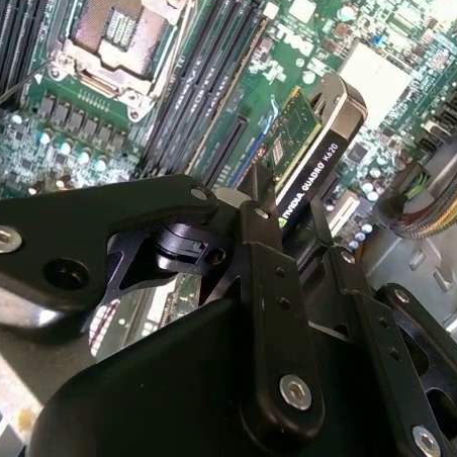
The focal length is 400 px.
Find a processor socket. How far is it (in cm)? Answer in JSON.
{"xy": [129, 21], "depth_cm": 25.0}
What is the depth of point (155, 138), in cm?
28.7
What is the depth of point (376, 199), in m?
0.308
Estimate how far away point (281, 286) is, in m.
0.088
